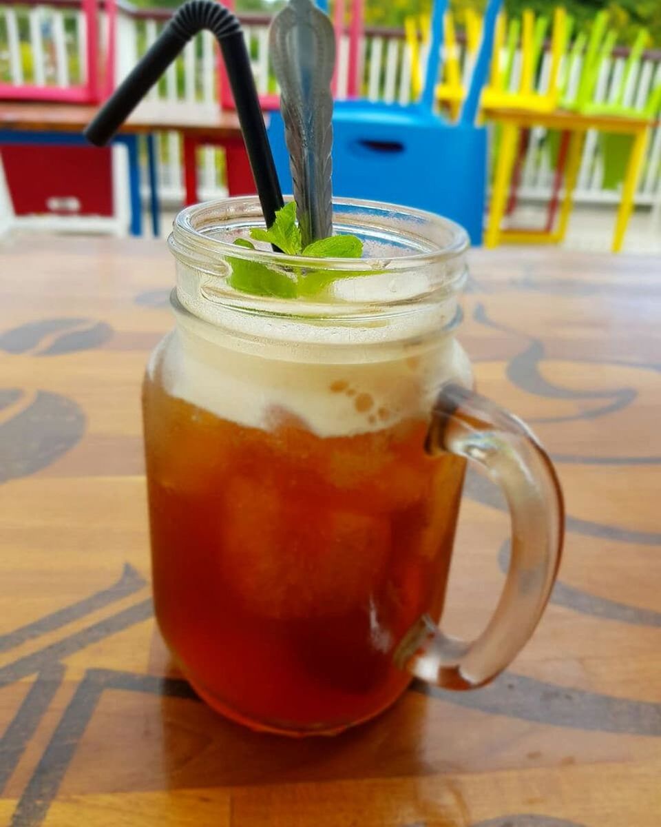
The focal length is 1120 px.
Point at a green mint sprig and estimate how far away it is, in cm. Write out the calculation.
Location: (290, 245)
Endpoints: (233, 270), (362, 247)
Apparent size = sqrt((362 - 233)**2 + (270 - 247)**2) = 131 px
True size ~ 3.1 cm
Distance = focal length * true size / apparent size = 1120 * 3.1 / 131 = 26.5 cm
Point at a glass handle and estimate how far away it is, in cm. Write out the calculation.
Location: (528, 541)
Endpoints: (480, 685), (505, 412)
Apparent size = sqrt((505 - 480)**2 + (685 - 412)**2) = 274 px
True size ~ 6.6 cm
Distance = focal length * true size / apparent size = 1120 * 6.6 / 274 = 27.0 cm
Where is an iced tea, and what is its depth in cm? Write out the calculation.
Location: (294, 558)
Endpoints: (148, 375), (361, 719)
Apparent size = sqrt((361 - 148)**2 + (719 - 375)**2) = 405 px
True size ~ 10.3 cm
Distance = focal length * true size / apparent size = 1120 * 10.3 / 405 = 28.5 cm
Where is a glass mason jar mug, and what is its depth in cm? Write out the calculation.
Location: (329, 471)
Endpoints: (337, 202), (345, 727)
Apparent size = sqrt((345 - 337)**2 + (727 - 202)**2) = 525 px
True size ~ 13.0 cm
Distance = focal length * true size / apparent size = 1120 * 13.0 / 525 = 27.7 cm
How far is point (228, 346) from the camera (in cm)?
27.2
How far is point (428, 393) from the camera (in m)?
0.275
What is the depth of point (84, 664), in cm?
31.4
